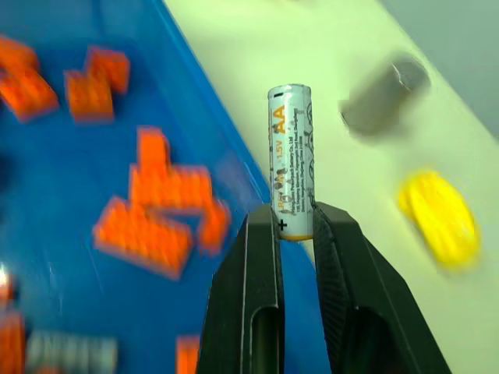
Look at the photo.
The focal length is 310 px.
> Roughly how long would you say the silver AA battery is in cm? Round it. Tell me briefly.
5 centimeters, roughly.
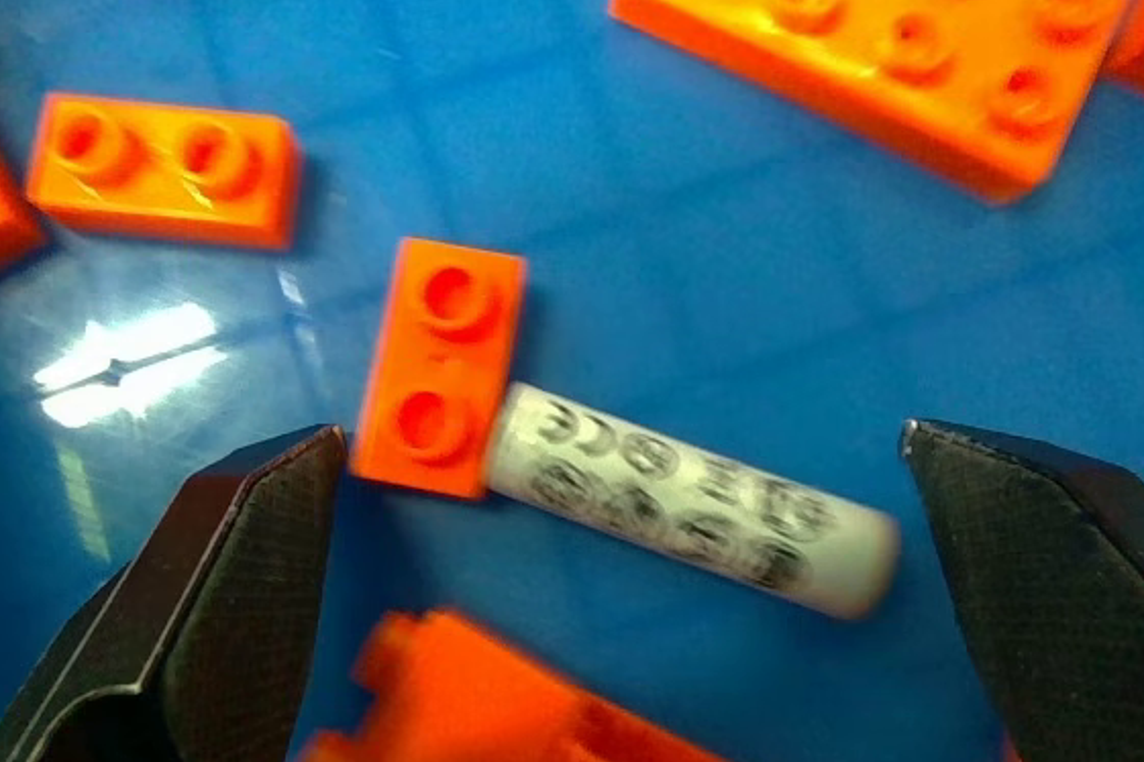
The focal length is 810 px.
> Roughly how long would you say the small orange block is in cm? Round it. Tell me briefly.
3 centimeters, roughly.
